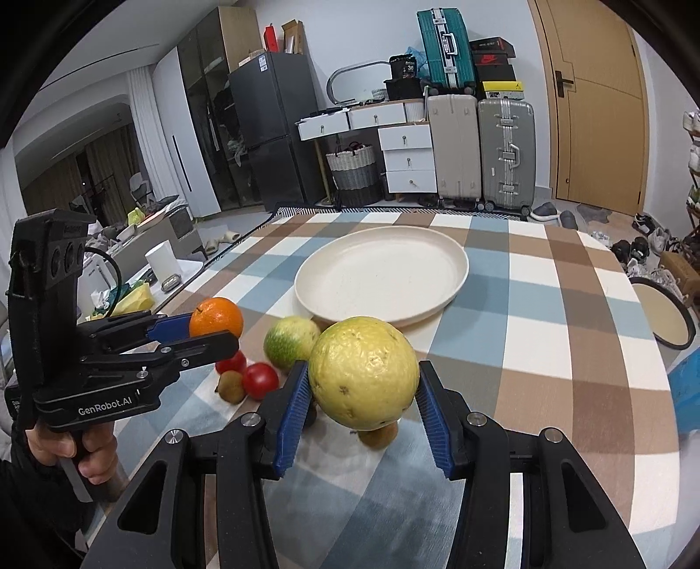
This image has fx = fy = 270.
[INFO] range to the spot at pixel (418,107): 1385 millimeters
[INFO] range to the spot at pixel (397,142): 1601 millimeters
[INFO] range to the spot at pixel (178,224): 1493 millimeters
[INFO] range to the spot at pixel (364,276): 337 millimeters
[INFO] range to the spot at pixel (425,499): 130 millimeters
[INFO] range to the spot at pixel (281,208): 2335 millimeters
